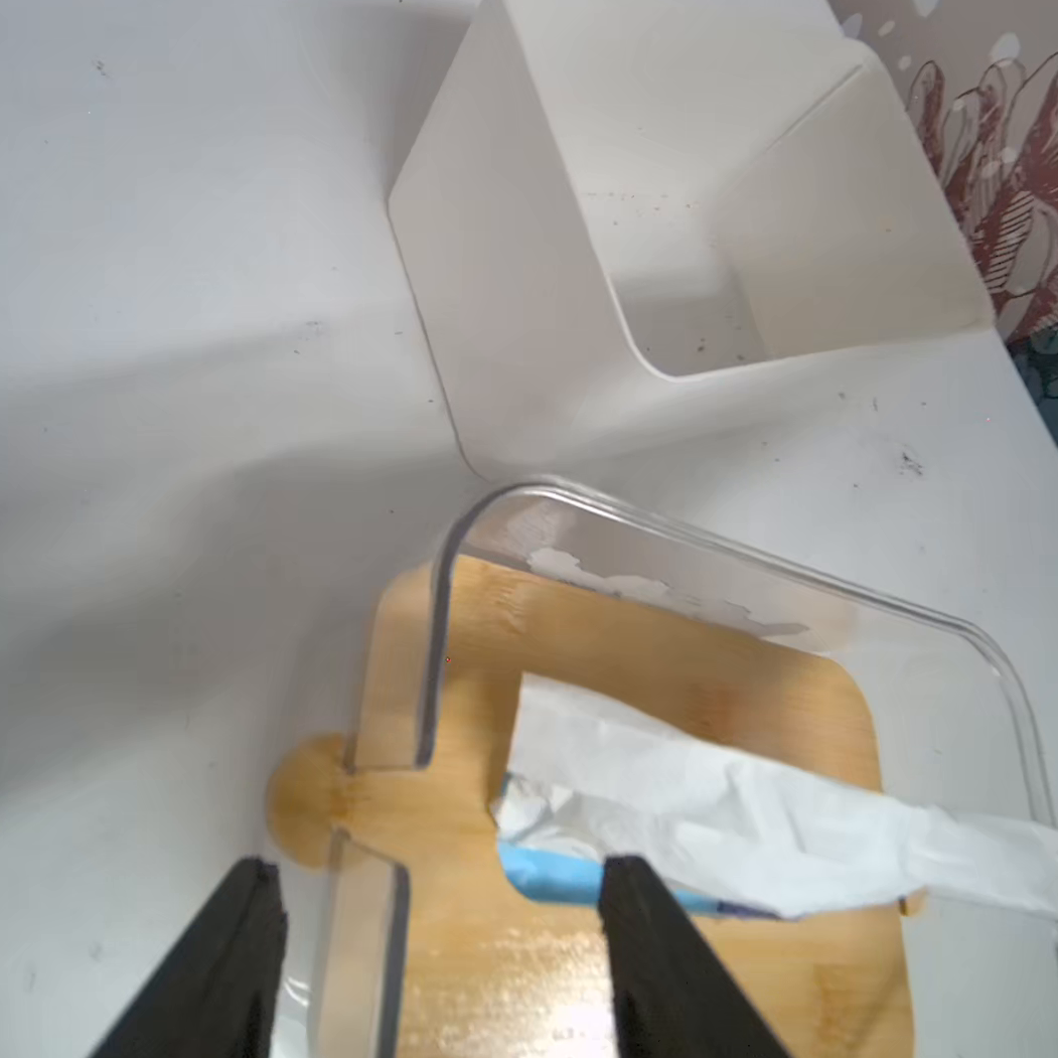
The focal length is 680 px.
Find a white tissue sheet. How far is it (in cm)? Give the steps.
Location: (751, 830)
Edges: (777, 914), (815, 774)
Size in pixels = sqrt((815 - 777)^2 + (914 - 774)^2) = 145 px
True size ≈ 2.6 cm
Depth = focal length * true size / size in pixels = 680 * 2.6 / 145 = 12.2 cm
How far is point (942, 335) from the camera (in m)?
0.25
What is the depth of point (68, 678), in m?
0.18
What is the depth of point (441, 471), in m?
0.25
